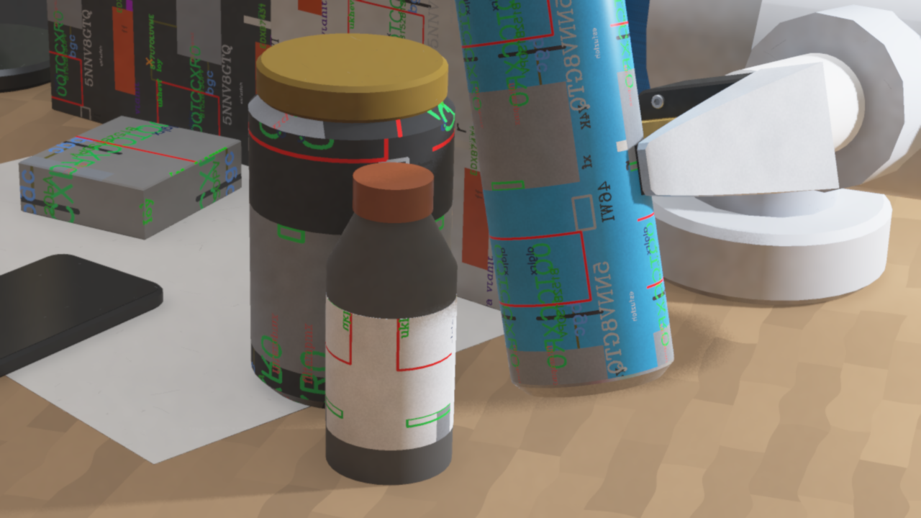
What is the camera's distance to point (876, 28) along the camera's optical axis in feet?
2.748

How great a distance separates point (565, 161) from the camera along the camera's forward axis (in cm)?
65.2

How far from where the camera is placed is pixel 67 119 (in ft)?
3.944

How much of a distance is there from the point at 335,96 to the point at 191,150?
27.7 centimetres

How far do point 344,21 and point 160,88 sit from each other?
21.5 centimetres

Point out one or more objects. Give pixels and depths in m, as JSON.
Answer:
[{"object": "box", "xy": [130, 176], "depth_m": 1.039}]

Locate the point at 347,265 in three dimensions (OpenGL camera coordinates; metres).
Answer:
(-0.042, -0.003, -0.786)

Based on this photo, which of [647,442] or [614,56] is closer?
[614,56]

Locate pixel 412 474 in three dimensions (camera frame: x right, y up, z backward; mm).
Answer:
(-18, -82, -810)

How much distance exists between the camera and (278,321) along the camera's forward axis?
2.812 feet

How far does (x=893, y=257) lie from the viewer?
3.416 ft

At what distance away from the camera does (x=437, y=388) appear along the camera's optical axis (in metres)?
0.803

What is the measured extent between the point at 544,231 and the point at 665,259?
34.6 centimetres

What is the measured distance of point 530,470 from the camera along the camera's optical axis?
82.4 cm

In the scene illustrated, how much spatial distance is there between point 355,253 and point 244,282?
21.3 cm

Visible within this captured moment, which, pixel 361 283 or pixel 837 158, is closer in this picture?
pixel 361 283

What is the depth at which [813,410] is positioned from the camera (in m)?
0.880

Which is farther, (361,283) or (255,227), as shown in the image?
(255,227)
